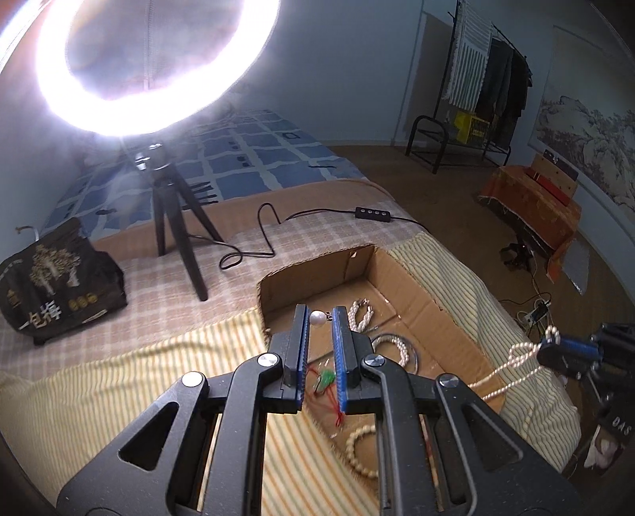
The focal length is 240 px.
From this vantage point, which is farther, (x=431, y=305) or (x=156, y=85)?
(x=431, y=305)

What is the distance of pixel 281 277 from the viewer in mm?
262

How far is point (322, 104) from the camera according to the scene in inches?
58.66

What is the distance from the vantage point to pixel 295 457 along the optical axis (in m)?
0.170

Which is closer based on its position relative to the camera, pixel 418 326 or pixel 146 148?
pixel 146 148

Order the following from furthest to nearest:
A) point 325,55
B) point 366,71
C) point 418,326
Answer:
1. point 366,71
2. point 325,55
3. point 418,326

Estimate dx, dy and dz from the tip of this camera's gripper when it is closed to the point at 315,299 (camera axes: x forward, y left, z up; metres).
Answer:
(0.174, 0.004, -0.026)

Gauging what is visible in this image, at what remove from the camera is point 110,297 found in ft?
0.762

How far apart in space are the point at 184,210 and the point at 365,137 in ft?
5.708

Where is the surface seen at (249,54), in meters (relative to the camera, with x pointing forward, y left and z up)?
(0.179, 0.069, 0.196)

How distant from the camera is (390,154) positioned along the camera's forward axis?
1.766 metres

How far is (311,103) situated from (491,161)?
2394 mm

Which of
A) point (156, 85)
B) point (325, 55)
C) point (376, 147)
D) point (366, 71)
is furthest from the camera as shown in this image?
point (376, 147)

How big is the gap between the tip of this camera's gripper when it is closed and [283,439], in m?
0.158

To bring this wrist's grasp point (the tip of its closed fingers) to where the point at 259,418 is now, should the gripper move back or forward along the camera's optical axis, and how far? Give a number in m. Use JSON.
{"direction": "back", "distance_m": 0.075}

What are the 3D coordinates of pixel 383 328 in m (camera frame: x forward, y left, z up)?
(0.283, -0.080, -0.095)

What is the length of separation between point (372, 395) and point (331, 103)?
180.6 cm

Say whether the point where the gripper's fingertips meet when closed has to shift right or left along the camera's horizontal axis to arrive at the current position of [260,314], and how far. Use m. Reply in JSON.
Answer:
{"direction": "left", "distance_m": 0.053}

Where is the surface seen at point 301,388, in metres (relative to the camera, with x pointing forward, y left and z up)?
(0.071, 0.006, -0.045)

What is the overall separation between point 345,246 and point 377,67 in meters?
1.730

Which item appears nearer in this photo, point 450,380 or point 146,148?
point 450,380

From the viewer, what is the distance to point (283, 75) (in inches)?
48.35

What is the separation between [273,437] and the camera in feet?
0.601

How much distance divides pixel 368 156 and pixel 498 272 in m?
1.207

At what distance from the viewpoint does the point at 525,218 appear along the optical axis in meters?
1.108

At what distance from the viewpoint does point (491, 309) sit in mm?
322

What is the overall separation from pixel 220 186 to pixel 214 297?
330 millimetres
